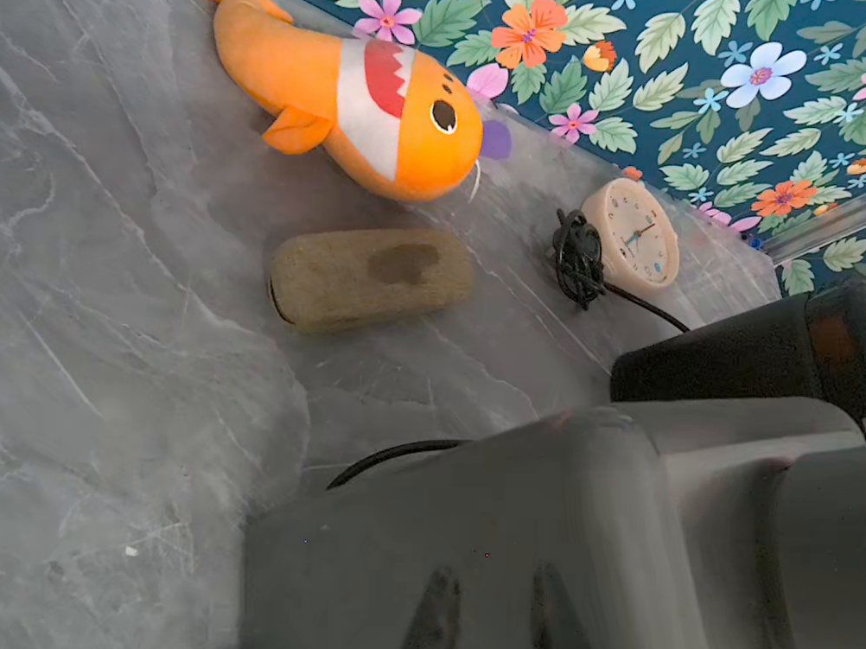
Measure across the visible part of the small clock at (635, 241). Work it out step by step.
Actual size ~ 12.3 cm
Endpoints: (614, 181), (653, 291)
Size in pixels = sqrt((653 - 614)**2 + (291 - 181)**2) = 117 px
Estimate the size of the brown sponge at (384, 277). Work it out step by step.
Actual size ~ 15.3 cm
Endpoints: (270, 286), (473, 271)
Size in pixels = sqrt((473 - 270)**2 + (286 - 271)**2) = 204 px
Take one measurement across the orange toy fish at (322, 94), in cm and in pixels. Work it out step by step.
Actual size ~ 19.1 cm
Endpoints: (219, 55), (479, 153)
Size in pixels = sqrt((479 - 219)**2 + (153 - 55)**2) = 278 px
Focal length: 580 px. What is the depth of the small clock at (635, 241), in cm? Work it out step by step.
Depth = focal length * actual size / size in pixels = 580 * 12.3 / 117 = 61.0 cm
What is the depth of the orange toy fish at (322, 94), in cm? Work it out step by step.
Depth = focal length * actual size / size in pixels = 580 * 19.1 / 278 = 39.8 cm
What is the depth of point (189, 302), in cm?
35.3
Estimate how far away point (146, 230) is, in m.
0.353
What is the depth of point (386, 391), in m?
0.415
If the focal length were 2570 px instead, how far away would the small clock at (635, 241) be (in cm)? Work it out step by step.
Depth = focal length * actual size / size in pixels = 2570 * 12.3 / 117 = 270.2 cm
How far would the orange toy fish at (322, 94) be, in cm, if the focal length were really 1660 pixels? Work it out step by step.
Depth = focal length * actual size / size in pixels = 1660 * 19.1 / 278 = 114.1 cm
